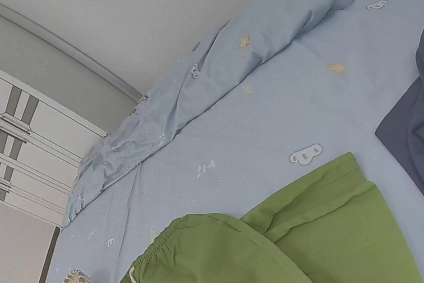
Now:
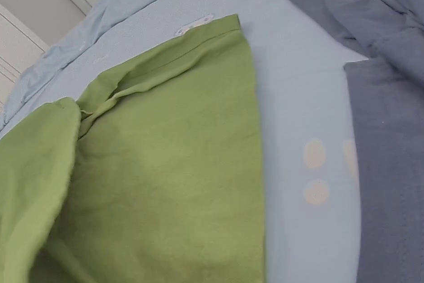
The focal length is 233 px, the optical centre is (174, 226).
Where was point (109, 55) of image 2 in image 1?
[216, 166]
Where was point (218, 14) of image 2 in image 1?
[328, 147]
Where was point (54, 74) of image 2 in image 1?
[135, 166]
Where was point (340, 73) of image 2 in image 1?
out of view
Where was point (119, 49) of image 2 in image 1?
[227, 161]
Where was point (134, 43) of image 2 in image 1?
[245, 160]
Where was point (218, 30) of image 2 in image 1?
[339, 174]
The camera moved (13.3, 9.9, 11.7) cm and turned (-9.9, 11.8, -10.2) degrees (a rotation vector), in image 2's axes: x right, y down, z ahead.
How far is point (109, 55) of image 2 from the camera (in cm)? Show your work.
Same point in image 1: (216, 166)
Lens distortion: too large to triangulate
Depth by eye ≈ 34.3 cm
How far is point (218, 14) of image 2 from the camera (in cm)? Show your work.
Same point in image 1: (328, 147)
Lens distortion: too large to triangulate
Depth by eye ≈ 19.7 cm
